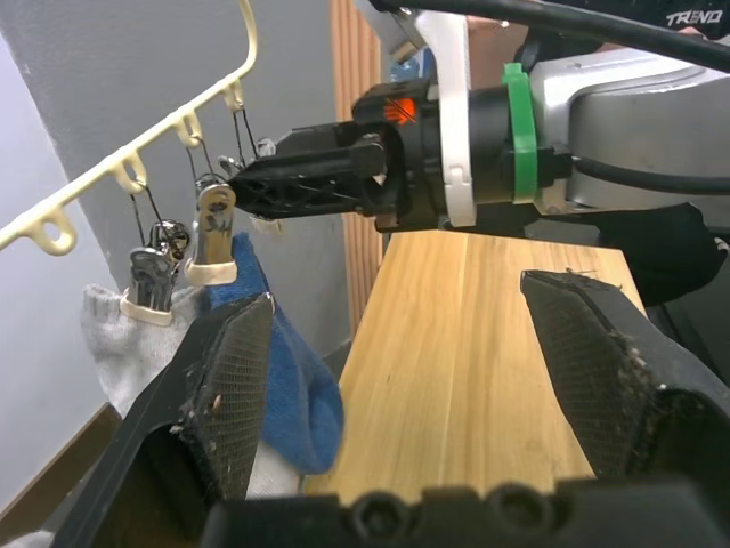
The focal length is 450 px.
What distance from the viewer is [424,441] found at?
34.0 centimetres

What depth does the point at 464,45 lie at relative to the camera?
17.1cm

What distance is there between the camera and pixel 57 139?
0.818 m

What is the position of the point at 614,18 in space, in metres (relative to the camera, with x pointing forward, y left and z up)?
(0.122, -0.067, 0.069)

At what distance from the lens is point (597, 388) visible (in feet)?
0.248

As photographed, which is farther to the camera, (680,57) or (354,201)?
(354,201)

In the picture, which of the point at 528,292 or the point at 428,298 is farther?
the point at 428,298

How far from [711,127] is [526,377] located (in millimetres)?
273

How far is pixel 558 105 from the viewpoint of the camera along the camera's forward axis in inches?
6.67

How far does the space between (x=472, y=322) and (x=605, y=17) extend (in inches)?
13.49

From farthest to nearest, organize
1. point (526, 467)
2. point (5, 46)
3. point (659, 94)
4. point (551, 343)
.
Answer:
point (5, 46) > point (526, 467) > point (659, 94) > point (551, 343)

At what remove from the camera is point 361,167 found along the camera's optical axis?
0.565ft

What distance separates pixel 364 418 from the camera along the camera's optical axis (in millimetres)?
353

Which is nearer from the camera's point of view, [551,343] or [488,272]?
[551,343]

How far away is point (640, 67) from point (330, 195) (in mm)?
125

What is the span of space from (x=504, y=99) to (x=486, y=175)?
30mm

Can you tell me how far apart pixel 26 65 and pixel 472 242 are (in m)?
0.788

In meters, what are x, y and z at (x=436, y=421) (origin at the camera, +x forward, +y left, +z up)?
(0.353, -0.054, -0.120)

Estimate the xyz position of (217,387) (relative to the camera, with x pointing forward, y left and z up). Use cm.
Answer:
(7.2, 2.4, -1.9)

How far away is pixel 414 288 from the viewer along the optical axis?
19.00 inches

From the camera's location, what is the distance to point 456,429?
0.349m

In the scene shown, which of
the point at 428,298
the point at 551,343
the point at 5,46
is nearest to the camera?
the point at 551,343

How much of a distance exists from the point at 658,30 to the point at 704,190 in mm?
63
